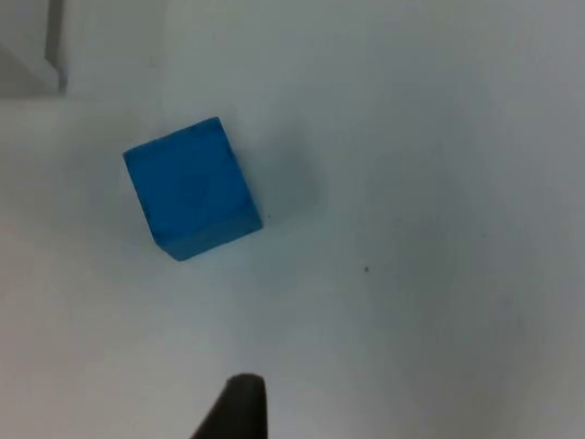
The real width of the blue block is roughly 4.9 centimeters.
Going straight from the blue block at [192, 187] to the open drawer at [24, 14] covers 13.6 centimeters.
